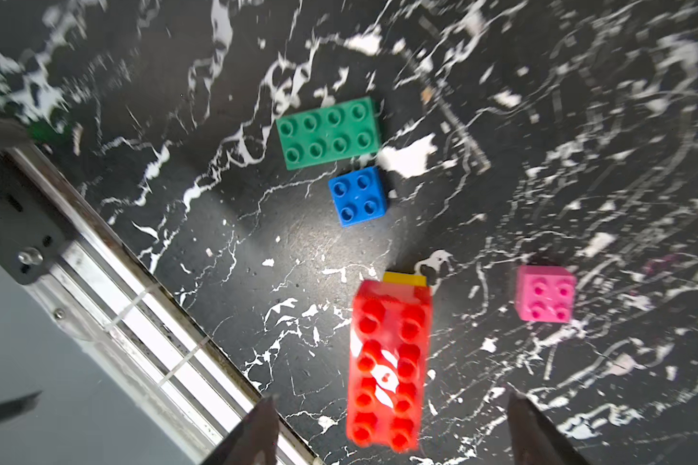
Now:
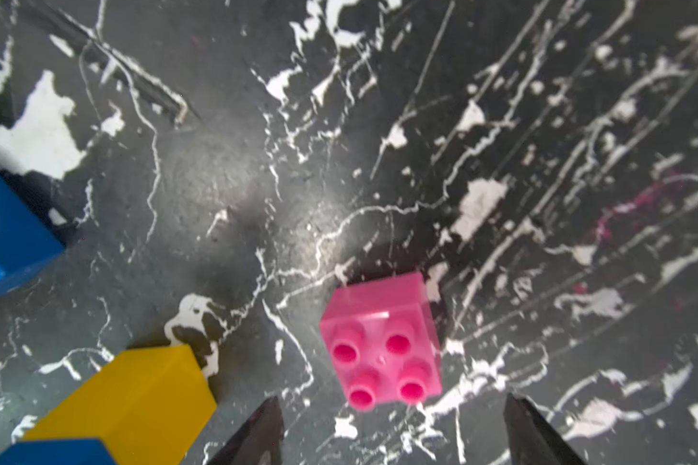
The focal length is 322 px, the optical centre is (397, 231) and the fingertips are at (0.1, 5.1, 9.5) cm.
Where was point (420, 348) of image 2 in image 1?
[569, 295]
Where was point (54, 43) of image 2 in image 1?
[441, 126]
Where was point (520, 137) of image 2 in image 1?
[624, 220]
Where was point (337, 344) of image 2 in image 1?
[536, 286]
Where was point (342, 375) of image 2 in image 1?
[531, 300]
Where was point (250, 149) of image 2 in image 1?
[507, 192]
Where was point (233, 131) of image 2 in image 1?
[504, 182]
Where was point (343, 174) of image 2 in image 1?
[545, 214]
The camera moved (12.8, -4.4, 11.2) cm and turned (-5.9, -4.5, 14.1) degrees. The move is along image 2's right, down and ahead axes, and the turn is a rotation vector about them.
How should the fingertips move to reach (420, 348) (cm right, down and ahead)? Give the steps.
Same point in image 1: (569, 295)
Lens distortion: small
With the camera's turn undone = (569, 295) rotated by (5.9, 4.5, -14.1) degrees = (608, 215)
Parallax in x = 608 − 420 = 188 px
Pixels from centre = 608 − 397 = 211 px
Depth = (focal length × move right − pixels from centre × move ahead) ÷ parallax = (322 × 12.8 − 211 × 11.2) ÷ 188 = (4121.6 − 2363.2) ÷ 188 = 1758.4 ÷ 188 = 9.4 cm
Right of the camera ≈ 0.7 cm
Down from the camera ≈ 3.2 cm
Offset = (right, down, depth) − fingertips = (0.7, 3.2, 9.4) − (0.1, 5.1, 9.5) = (0.6, -1.9, -0.1) cm
Would closing now pinch that exact spot? maybe
